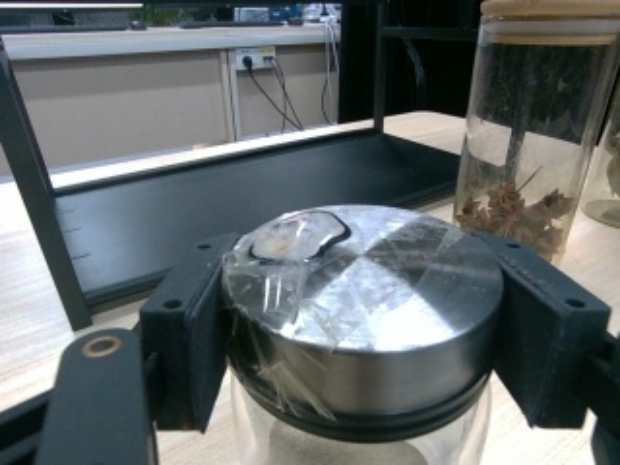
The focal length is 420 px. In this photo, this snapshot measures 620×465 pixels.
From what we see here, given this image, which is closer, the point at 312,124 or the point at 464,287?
the point at 464,287

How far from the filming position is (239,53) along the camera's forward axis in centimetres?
162.4

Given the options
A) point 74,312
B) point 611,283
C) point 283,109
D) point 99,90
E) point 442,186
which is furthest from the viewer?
point 283,109

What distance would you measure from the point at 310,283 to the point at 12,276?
0.295 meters

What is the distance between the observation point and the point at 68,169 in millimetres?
1488

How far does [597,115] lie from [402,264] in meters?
0.187

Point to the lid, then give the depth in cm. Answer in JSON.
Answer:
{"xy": [367, 291], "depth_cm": 6.4}

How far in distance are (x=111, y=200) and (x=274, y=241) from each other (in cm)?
33.5

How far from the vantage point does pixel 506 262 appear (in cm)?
8.0

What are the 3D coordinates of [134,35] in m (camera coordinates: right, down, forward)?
(-0.619, -0.695, 1.485)

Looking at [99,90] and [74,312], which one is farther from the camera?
[99,90]

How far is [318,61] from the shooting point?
1819 mm

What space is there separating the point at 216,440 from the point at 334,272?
0.132 meters

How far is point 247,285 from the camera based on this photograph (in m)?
0.068

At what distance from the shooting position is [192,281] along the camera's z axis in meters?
0.076

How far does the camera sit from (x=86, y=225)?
1.061 ft

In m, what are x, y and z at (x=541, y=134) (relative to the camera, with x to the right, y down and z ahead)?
(0.111, -0.047, 0.198)

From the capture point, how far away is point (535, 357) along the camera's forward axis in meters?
0.069
